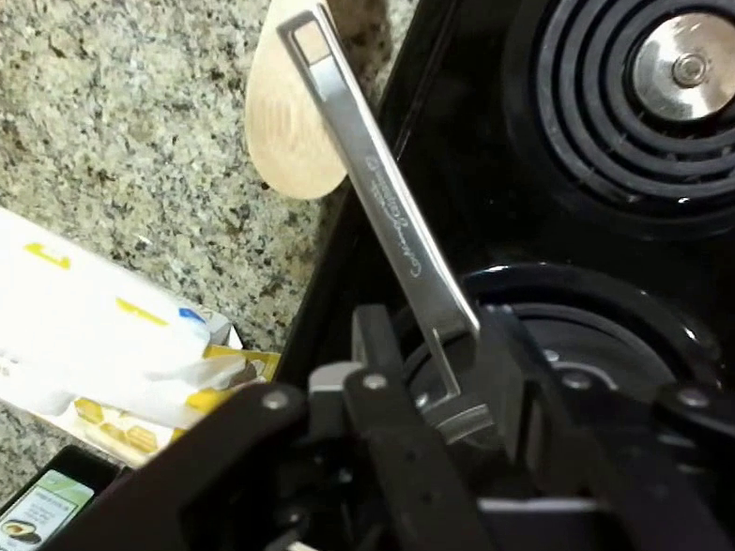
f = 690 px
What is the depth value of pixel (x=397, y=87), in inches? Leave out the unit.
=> 15.6
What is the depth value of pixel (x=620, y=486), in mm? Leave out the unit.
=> 93
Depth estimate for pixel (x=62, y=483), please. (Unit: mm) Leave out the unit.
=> 523
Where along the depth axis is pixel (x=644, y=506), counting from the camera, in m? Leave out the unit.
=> 0.089
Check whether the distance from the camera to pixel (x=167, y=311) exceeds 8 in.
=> yes
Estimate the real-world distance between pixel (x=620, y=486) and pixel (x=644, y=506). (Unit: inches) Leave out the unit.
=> 0.2
